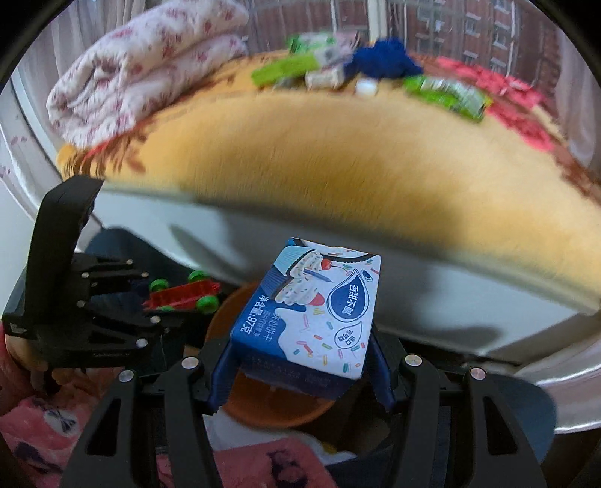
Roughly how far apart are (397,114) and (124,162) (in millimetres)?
367

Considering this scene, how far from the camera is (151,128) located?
0.267 m

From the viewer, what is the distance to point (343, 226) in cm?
19.1

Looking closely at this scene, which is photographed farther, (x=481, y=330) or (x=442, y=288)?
(x=481, y=330)

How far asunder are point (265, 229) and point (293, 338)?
9.62 inches

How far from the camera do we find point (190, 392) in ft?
0.195

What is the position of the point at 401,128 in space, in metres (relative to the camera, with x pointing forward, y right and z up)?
(0.165, 0.086, 0.115)

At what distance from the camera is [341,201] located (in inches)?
6.68

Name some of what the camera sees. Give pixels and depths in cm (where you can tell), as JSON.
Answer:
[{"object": "white cap", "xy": [366, 86], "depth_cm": 26.5}, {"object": "blue cloth", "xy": [387, 60]}, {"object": "toy car", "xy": [184, 295], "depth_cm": 18.7}, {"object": "green box", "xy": [289, 70], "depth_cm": 27.2}, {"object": "folded quilt", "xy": [142, 68]}, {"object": "orange bin", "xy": [270, 409], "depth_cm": 36.6}]

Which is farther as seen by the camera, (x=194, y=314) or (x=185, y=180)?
(x=185, y=180)

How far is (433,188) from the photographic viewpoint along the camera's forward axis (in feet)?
0.462

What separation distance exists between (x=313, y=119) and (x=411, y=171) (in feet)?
0.344

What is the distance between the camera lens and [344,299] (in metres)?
0.100

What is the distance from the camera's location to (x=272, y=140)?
18.2 cm

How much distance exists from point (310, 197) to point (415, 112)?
0.164m

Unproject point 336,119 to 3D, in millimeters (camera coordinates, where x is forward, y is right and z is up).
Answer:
(182, 31, 130)

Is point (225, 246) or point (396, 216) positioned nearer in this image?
point (396, 216)

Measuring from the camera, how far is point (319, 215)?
188 millimetres
